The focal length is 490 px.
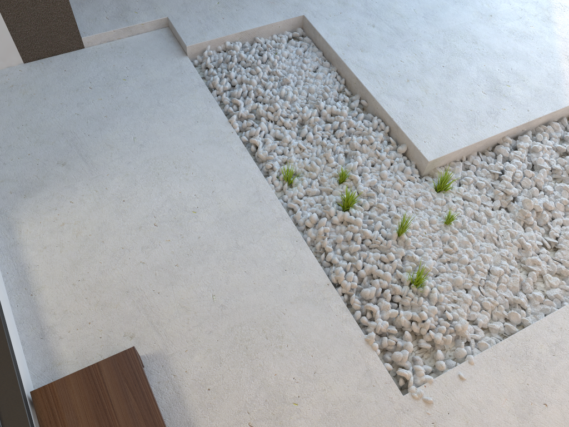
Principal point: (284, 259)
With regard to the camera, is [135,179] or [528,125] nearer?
[135,179]

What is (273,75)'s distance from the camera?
259 centimetres

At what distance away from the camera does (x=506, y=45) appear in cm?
273

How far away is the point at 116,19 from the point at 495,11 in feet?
7.13

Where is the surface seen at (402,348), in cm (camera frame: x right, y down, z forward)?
(45, 34, 188)

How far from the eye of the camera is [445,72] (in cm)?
259

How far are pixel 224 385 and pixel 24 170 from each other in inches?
52.1

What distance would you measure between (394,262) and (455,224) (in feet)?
1.30

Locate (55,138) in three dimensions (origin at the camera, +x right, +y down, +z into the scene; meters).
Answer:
(-1.06, -0.56, 2.27)

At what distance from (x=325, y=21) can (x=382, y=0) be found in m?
0.42

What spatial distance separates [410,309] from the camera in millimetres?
1960

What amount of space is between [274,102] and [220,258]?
0.95 m

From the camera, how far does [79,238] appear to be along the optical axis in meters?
2.01

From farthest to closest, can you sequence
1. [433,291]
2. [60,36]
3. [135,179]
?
[60,36] > [135,179] > [433,291]

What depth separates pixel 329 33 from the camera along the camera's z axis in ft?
8.84

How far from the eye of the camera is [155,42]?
2.66 meters

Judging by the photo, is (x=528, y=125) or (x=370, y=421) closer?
(x=370, y=421)

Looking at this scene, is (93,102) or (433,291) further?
(93,102)

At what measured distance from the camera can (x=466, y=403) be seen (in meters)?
1.76

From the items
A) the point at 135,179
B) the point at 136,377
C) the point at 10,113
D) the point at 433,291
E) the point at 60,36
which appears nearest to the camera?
the point at 136,377

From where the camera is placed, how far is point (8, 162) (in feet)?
7.16

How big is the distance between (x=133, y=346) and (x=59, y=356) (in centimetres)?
26

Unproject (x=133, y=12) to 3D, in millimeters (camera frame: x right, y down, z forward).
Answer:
(-827, -1351, 2680)
